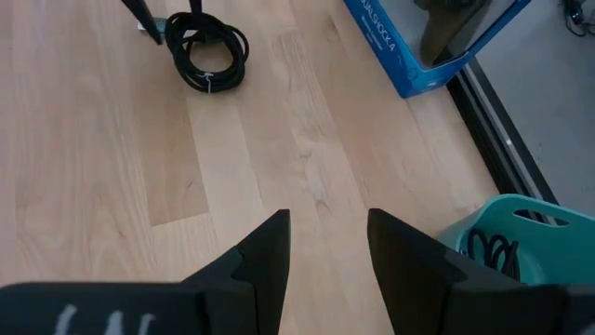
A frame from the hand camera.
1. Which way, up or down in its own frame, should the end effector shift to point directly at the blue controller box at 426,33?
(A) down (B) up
(B)
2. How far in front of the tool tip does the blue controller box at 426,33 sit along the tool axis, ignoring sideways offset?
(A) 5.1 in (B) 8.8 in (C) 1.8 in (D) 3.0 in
(B)
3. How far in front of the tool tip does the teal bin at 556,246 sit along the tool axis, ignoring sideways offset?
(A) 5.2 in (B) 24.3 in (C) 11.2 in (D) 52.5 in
(A)
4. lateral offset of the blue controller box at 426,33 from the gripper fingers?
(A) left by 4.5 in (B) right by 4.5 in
(B)
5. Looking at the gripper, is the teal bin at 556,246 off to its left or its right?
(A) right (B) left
(A)
